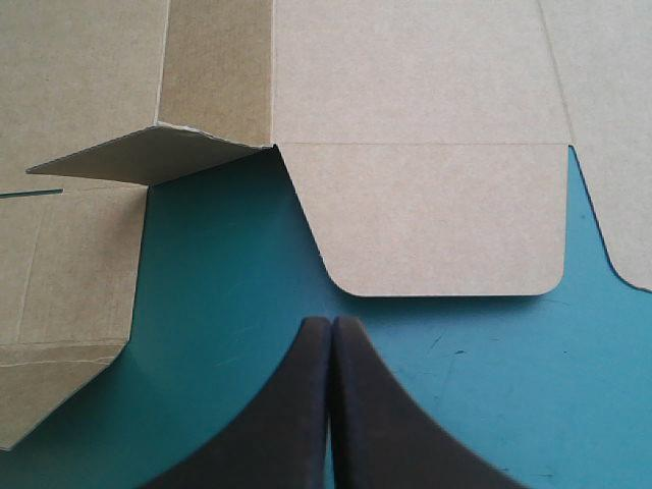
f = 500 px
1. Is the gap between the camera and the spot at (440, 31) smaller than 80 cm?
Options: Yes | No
Yes
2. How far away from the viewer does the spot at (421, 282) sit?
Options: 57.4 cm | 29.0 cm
29.0 cm
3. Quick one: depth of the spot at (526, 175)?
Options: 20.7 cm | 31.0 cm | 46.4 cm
31.0 cm
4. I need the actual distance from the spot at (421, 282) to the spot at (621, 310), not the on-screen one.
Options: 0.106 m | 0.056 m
0.106 m
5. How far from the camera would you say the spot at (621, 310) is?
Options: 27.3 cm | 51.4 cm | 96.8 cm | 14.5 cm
27.3 cm
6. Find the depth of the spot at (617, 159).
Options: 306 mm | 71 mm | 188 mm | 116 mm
306 mm
